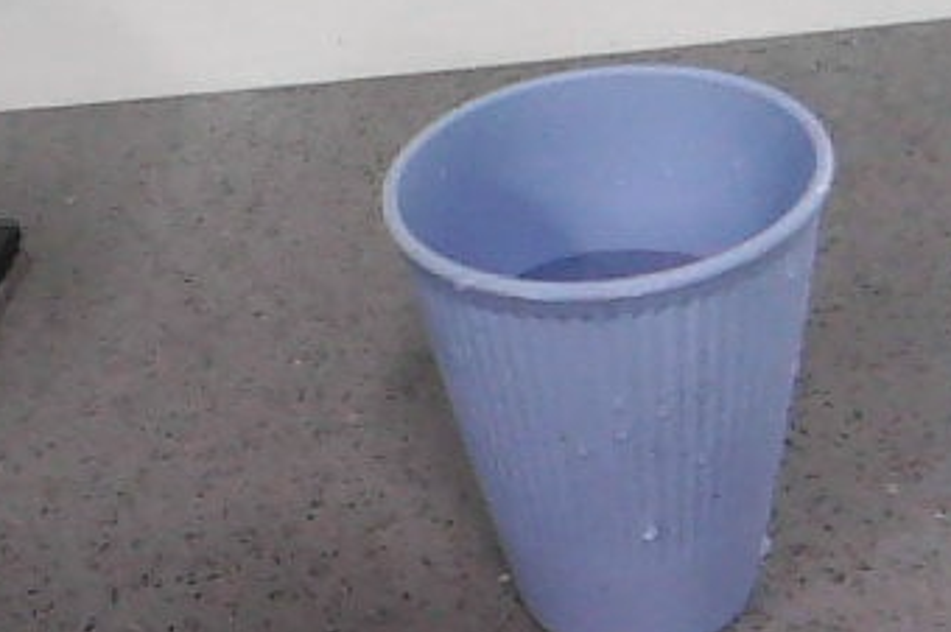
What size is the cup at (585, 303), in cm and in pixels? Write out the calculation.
Real size ≈ 11.9 cm
Opposite edges: (531, 611), (628, 66)
Apparent size = √((628 - 531)² + (611 - 66)²) = 554 px
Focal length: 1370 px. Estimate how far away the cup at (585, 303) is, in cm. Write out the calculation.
Depth = focal length · real size / apparent size = 1370 · 11.9 / 554 = 29.4 cm
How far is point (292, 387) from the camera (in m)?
0.400
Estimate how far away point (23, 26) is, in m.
0.546
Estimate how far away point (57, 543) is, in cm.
36.1
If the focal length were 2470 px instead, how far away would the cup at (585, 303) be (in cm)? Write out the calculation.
Depth = focal length · real size / apparent size = 2470 · 11.9 / 554 = 53.1 cm
